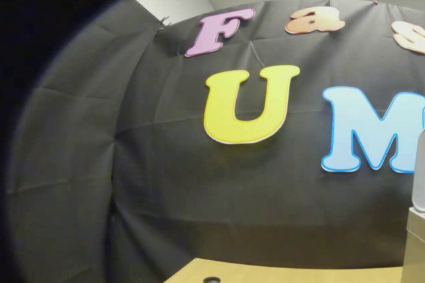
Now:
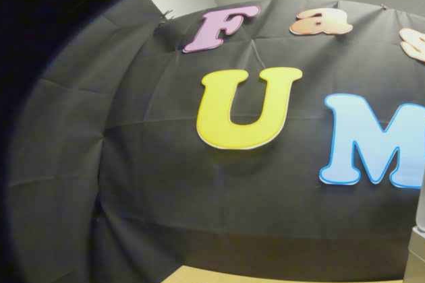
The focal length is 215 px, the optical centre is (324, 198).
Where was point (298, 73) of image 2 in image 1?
[296, 70]
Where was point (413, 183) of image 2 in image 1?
[411, 167]
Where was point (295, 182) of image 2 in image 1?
[298, 172]
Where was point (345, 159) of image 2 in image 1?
[345, 147]
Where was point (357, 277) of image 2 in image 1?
[361, 262]
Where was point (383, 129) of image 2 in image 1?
[380, 117]
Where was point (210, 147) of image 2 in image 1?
[217, 143]
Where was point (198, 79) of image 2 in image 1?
[202, 81]
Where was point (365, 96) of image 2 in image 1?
[362, 88]
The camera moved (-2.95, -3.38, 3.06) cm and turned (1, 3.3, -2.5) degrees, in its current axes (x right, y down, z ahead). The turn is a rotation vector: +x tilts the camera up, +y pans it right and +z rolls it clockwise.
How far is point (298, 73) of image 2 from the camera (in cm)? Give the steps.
Same point in image 1: (296, 70)
Lens distortion: too large to triangulate
Depth by eye: about 61.1 cm
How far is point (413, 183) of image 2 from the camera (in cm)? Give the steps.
Same point in image 1: (411, 167)
Lens distortion: too large to triangulate
Depth by eye: about 72.2 cm
